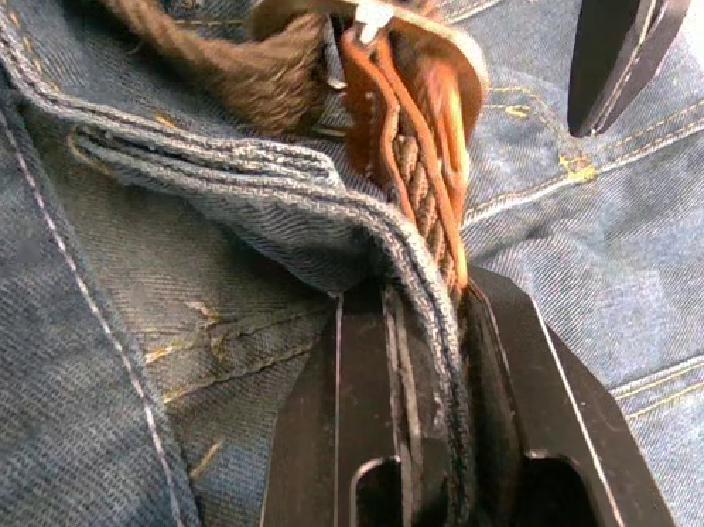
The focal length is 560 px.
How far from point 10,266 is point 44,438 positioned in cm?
2.8

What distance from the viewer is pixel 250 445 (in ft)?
0.30

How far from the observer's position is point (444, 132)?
0.288 ft

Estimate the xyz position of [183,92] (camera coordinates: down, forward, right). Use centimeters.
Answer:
(-3.1, 10.2, -3.0)

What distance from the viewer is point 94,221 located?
0.325 feet

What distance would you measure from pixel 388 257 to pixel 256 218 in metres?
0.02

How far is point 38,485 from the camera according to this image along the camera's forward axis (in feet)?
0.25

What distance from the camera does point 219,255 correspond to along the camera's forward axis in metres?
0.11

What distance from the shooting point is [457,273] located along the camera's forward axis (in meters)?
0.08

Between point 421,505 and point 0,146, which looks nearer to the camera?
point 421,505

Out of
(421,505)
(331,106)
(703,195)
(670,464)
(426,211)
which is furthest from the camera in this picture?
(703,195)

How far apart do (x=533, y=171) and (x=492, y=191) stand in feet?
0.08

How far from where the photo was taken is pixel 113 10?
0.330 ft

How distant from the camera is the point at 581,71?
0.401 ft

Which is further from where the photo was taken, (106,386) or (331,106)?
(331,106)

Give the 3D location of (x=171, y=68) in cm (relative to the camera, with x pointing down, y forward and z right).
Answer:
(-3.5, 10.1, -3.2)

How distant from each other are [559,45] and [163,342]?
7.62 inches

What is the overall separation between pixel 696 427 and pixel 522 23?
157mm

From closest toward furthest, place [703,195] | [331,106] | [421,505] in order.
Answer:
1. [421,505]
2. [331,106]
3. [703,195]

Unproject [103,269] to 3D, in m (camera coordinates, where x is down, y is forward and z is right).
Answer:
(0.001, 0.096, -0.042)

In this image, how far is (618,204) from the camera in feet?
0.62

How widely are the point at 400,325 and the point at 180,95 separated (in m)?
0.06

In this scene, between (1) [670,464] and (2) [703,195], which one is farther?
(2) [703,195]
